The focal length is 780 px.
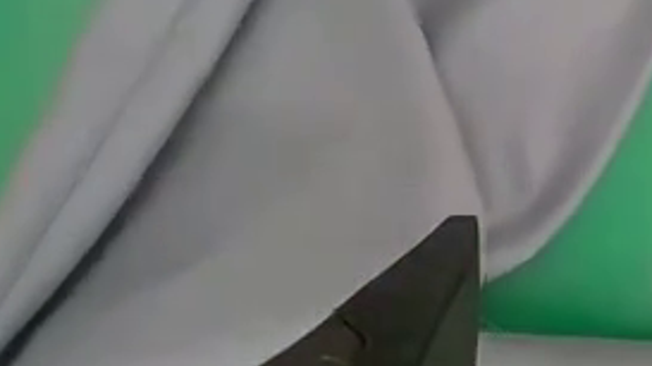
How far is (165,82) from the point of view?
24.1 cm

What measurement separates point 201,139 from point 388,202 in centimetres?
5.8

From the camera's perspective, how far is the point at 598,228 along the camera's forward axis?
0.22m

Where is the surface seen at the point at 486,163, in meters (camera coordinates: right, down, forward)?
(0.048, -0.006, 0.229)

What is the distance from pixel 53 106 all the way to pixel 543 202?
14.8cm

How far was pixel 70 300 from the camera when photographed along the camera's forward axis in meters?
0.25

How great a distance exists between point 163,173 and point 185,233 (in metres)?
0.02

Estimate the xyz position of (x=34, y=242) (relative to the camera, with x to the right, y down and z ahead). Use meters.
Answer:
(-0.083, 0.017, 0.247)

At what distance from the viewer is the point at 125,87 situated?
243 mm

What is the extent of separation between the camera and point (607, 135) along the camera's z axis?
0.22 metres

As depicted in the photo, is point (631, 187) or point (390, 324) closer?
point (390, 324)

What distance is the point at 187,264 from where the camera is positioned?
9.53 inches

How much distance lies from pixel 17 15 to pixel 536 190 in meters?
0.16

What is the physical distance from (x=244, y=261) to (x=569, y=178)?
0.10 meters

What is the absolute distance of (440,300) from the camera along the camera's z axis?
0.08 metres

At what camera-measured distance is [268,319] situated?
9.41 inches

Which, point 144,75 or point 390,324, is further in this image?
point 144,75

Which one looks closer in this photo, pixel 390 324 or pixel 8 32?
pixel 390 324

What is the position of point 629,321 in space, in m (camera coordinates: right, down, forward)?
(0.091, 0.042, 0.224)

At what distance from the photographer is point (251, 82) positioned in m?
0.24

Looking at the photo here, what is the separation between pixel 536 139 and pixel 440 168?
0.099 ft
